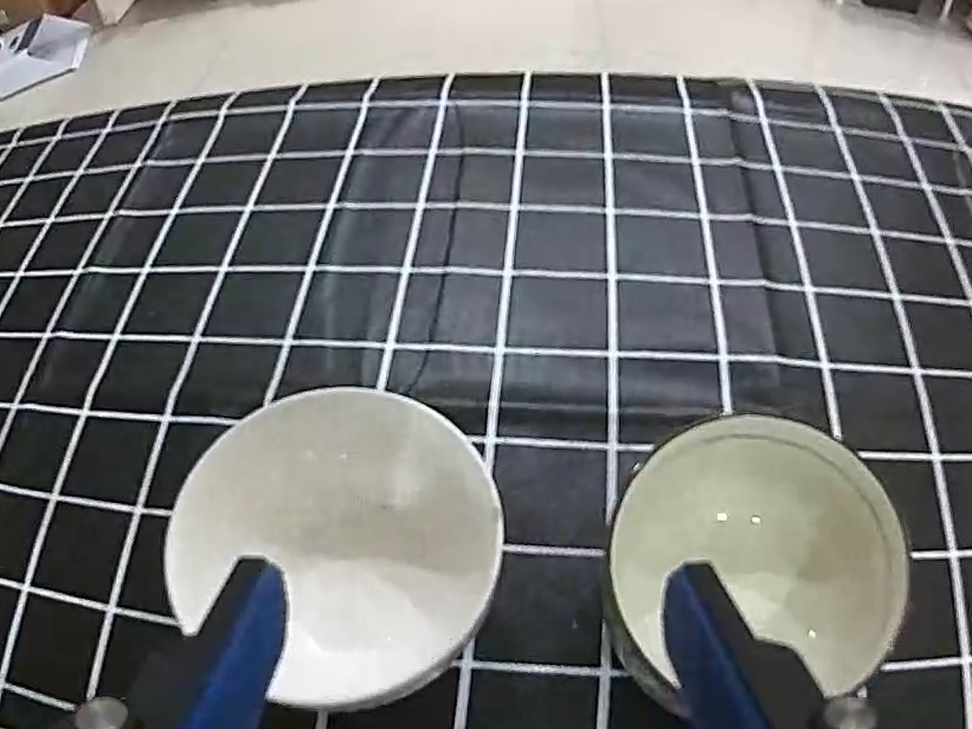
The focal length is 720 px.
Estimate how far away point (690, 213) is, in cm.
37.4
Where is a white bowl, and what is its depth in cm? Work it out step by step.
Position in the image: (355, 490)
Opposite edges: (216, 442), (462, 644)
Span in the image = sqrt((462 - 216)^2 + (644 - 442)^2) = 318 px
Actual span ≈ 11.3 cm
Distance from the camera = focal length * actual span / span in the image = 720 * 11.3 / 318 = 25.6 cm
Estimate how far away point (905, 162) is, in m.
0.391
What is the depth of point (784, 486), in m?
0.248
